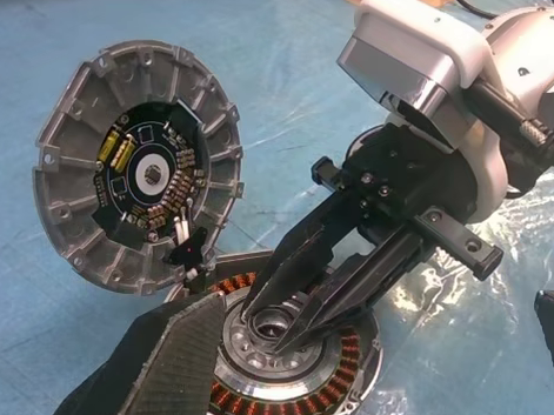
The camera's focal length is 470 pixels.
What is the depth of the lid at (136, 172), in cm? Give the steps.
Physical span ≈ 8.8 cm
Endpoints: (80, 273), (198, 61)
Span in pixels = √((198 - 80)² + (273 - 61)²) = 243 px
Depth = focal length × physical span / span in pixels = 470 × 8.8 / 243 = 17.0 cm
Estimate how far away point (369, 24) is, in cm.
14.1
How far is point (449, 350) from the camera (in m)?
0.249
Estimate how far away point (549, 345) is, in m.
0.095
